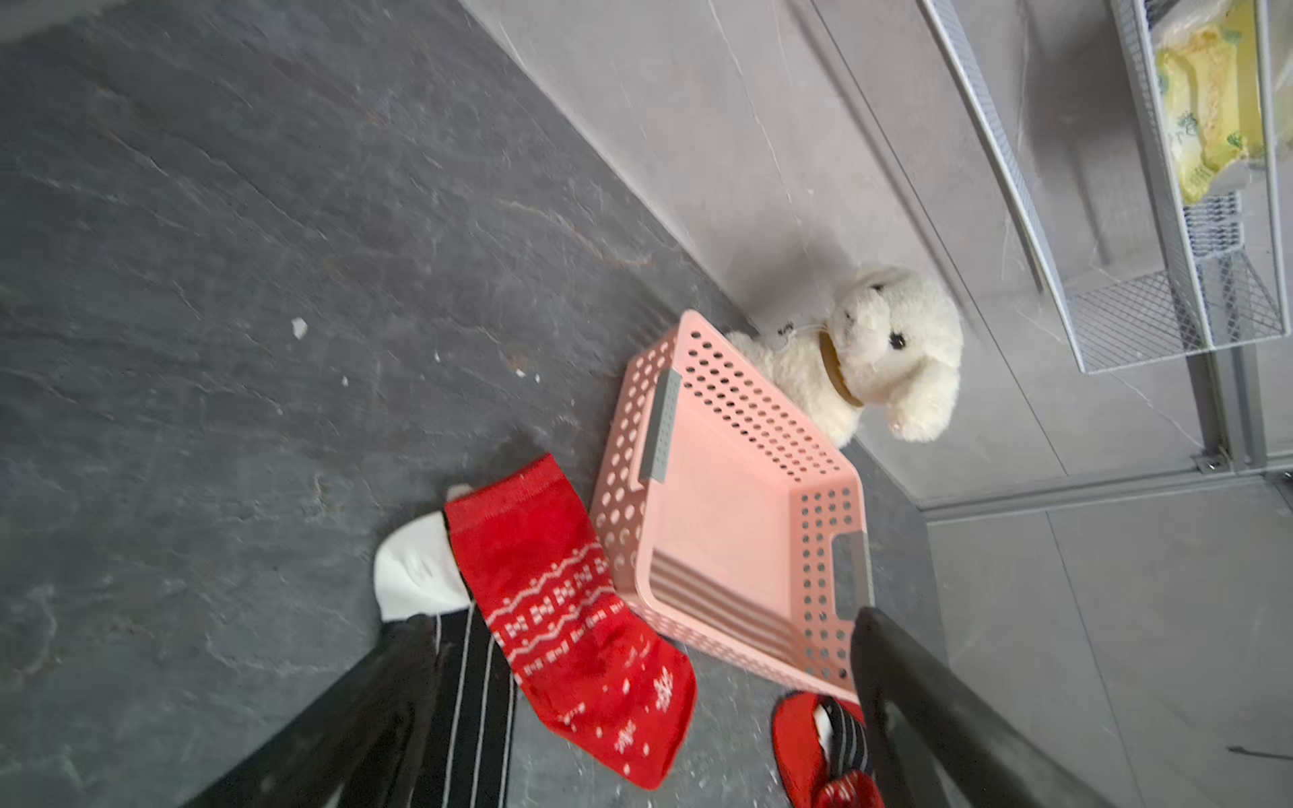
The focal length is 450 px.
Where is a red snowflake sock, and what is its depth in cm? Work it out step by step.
Pixel: (608, 683)
Opposite edges: (481, 490), (668, 770)
Size in pixels = √((668 - 481)² + (770 - 490)²) = 337 px
Actual size ≈ 22.3 cm
Depth = focal length × actual size / size in pixels = 450 × 22.3 / 337 = 29.8 cm
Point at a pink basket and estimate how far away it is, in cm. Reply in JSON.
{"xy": [729, 520], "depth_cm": 44.1}
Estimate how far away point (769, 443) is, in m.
0.477
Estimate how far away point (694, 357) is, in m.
0.394
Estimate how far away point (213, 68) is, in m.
0.254
